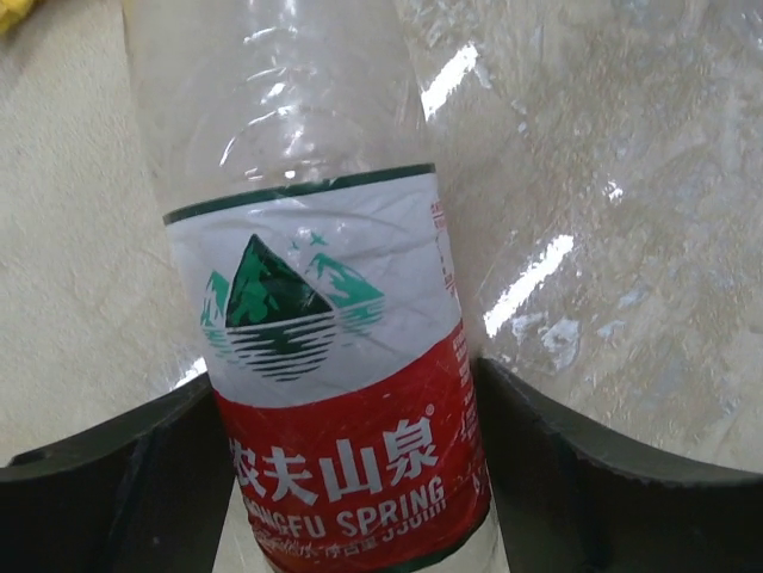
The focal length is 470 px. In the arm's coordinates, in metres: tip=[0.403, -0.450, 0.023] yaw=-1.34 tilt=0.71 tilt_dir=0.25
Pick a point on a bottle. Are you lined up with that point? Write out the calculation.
Bottle: at (279, 106)
Going straight down, the gripper lands at: (363, 366)
Gap right in the picture ≈ -0.011 m
Gap up in the picture ≈ 0.065 m
Picture right, in the arm's axes = (cos(yaw), sin(yaw)) = (cos(-1.34), sin(-1.34)) = (0.229, -0.973)
Picture up, in the arm's axes = (-sin(yaw), cos(yaw)) = (0.973, 0.229)
Move = gap right × picture right + gap up × picture up = -0.011 × (0.229, -0.973) + 0.065 × (0.973, 0.229) = (0.061, 0.026) m
Target = tip + move = (0.403, -0.450) + (0.061, 0.026) = (0.464, -0.424) m
Length of the move = √(0.061² + 0.026²) = 0.066 m
Lined up (within 0.02 m)? 0.066 ≥ 0.02, so no
